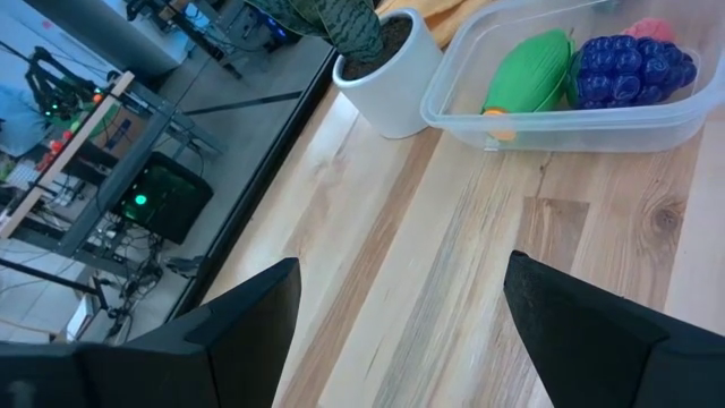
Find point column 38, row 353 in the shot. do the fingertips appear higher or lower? higher
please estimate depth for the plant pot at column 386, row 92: 31.0 cm
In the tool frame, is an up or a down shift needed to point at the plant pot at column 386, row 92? up
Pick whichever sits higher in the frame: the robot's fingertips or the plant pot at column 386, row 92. the plant pot at column 386, row 92
